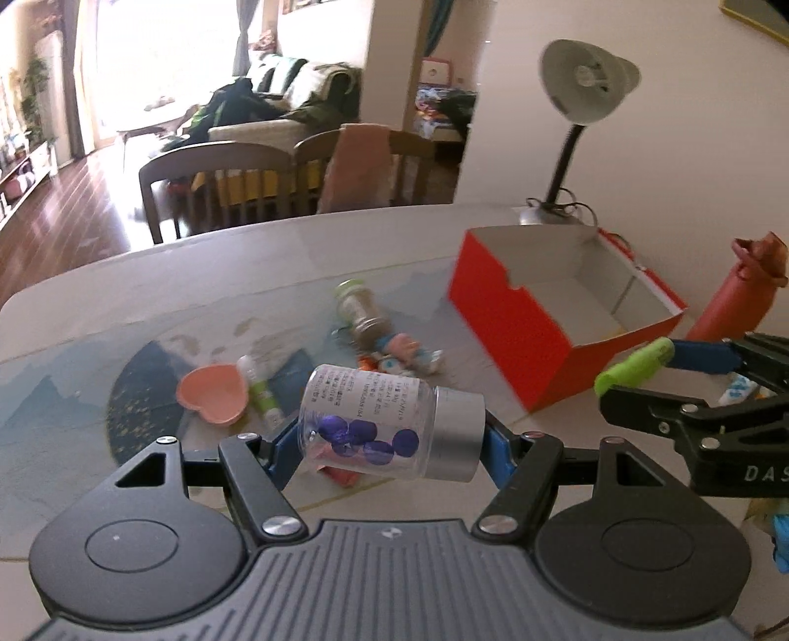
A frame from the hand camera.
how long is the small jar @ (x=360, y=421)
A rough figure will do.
6 cm.

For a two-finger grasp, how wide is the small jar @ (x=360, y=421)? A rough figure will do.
3 cm.

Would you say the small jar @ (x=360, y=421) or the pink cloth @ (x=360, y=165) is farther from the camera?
The pink cloth.

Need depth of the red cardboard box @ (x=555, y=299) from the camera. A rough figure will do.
54 cm.

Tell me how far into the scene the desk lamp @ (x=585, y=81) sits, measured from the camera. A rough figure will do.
41 cm.

